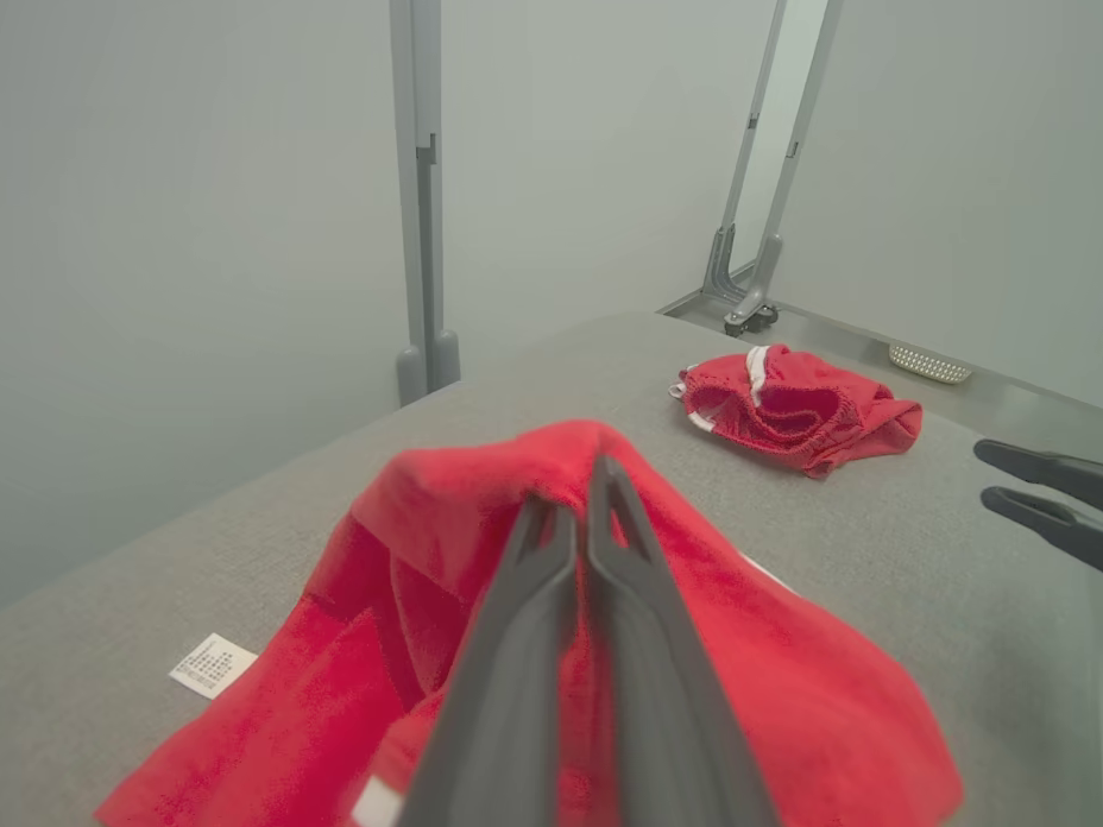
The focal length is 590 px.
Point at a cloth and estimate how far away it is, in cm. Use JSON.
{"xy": [768, 397], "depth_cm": 45.2}
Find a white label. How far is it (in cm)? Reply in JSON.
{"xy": [214, 664], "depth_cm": 25.4}
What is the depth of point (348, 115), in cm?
60.3
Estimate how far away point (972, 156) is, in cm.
119.9
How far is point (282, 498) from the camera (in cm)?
35.2
